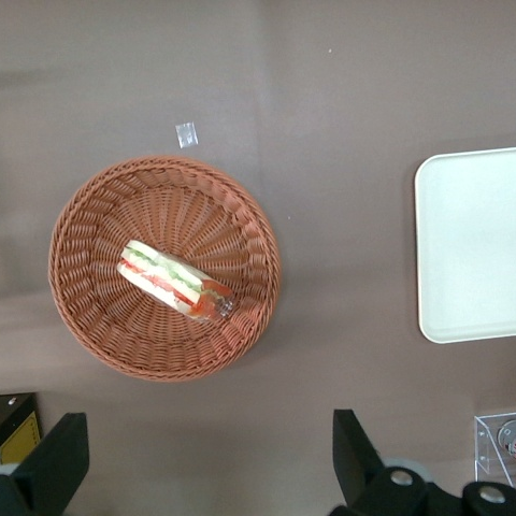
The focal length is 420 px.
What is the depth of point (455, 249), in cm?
58.1
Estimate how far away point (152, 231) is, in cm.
55.9
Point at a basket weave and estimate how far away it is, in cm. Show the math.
Pixel: (172, 203)
Edges: (113, 166), (215, 369)
Span in pixels = √((215 − 113)² + (369 − 166)²) = 227 px
Physical span ≈ 29.0 cm
Depth = focal length × physical span / span in pixels = 420 × 29.0 / 227 = 53.7 cm
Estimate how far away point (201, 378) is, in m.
0.61
